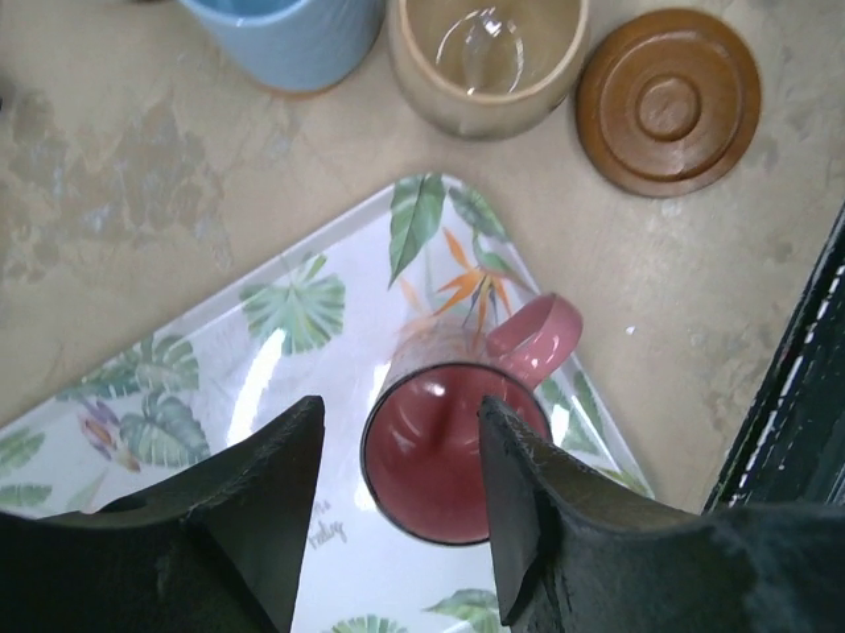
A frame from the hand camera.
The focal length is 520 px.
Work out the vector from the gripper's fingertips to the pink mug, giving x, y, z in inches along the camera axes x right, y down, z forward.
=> (0.1, 2.3, 6.3)
